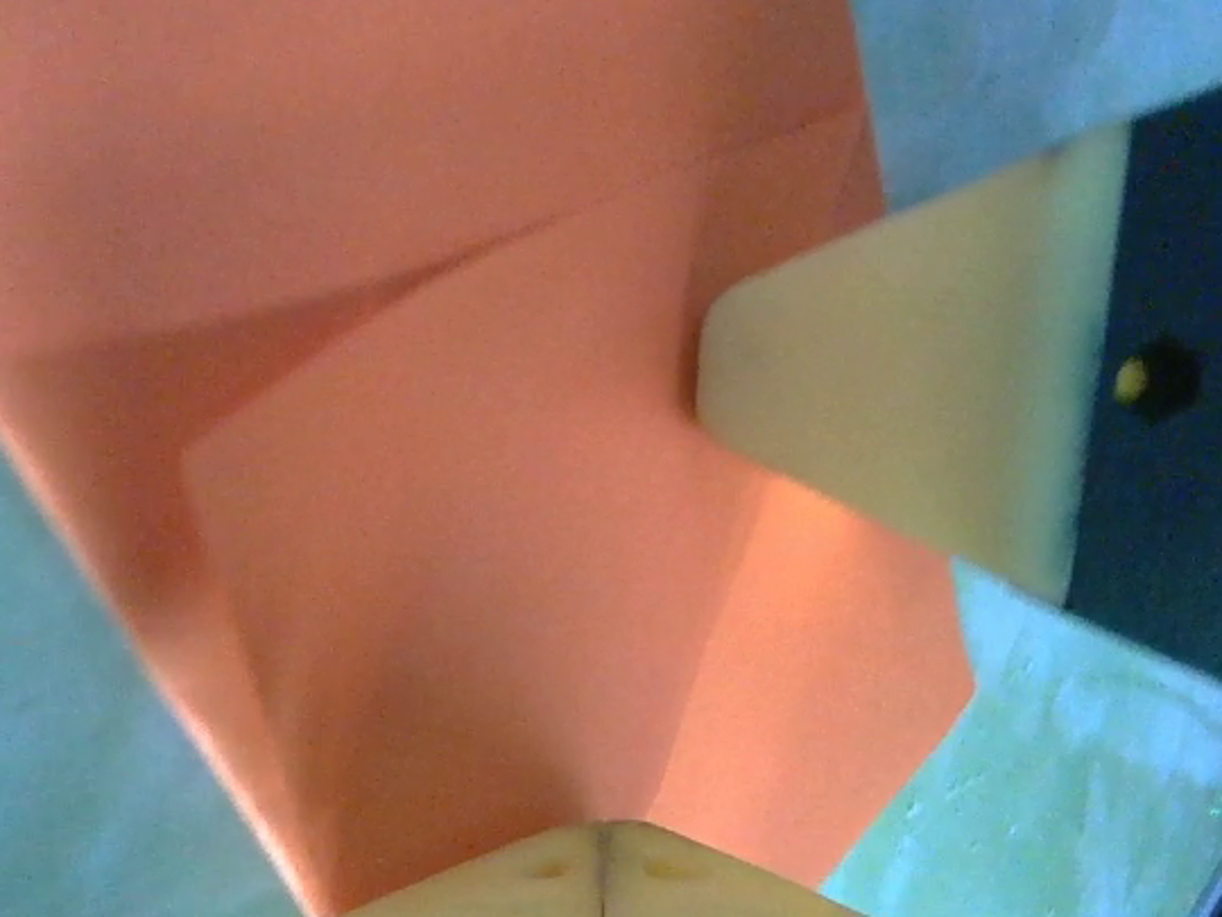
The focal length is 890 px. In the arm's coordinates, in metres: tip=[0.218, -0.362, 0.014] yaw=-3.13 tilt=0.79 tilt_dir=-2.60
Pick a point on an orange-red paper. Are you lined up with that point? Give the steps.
Orange-red paper: at (313, 288)
Where the gripper would land if lowered straight down: (599, 812)
Gap right in the picture ≈ -0.030 m
Gap up in the picture ≈ 0.052 m
Picture right, in the arm's axes = (cos(yaw), sin(yaw)) = (cos(-3.13), sin(-3.13)) = (-1.000, -0.012)
Picture up, in the arm's axes = (-sin(yaw), cos(yaw)) = (0.012, -1.000)
Move = gap right × picture right + gap up × picture up = -0.030 × (-1.000, -0.012) + 0.052 × (0.012, -1.000) = (0.031, -0.052) m
Goal = tip + move = (0.218, -0.362) + (0.031, -0.052) = (0.249, -0.414) m
Length of the move = √(0.031² + (-0.052)²) = 0.061 m
Lined up (within 0.02 m)? 0.061 ≥ 0.02, so no
